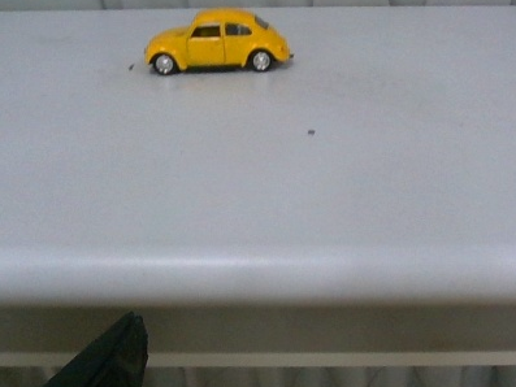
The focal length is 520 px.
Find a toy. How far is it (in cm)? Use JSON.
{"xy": [225, 37], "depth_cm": 42.9}
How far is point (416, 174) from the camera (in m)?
0.302
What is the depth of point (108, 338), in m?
0.088
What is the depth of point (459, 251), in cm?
24.3
